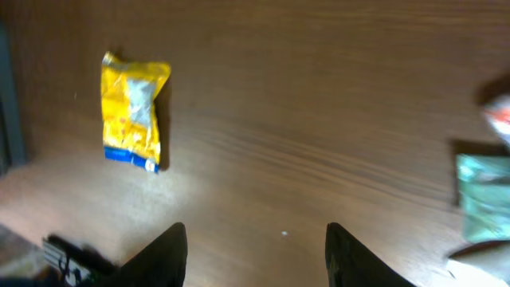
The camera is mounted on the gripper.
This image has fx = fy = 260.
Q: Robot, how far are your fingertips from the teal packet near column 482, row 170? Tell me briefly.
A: 24.1 cm.
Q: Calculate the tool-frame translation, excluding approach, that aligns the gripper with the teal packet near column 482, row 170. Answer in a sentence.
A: It's 20.1 cm right and 4.5 cm down in the gripper's frame.
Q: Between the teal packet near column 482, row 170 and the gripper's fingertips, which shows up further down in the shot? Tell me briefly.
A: In the shot, the gripper's fingertips appear further down.
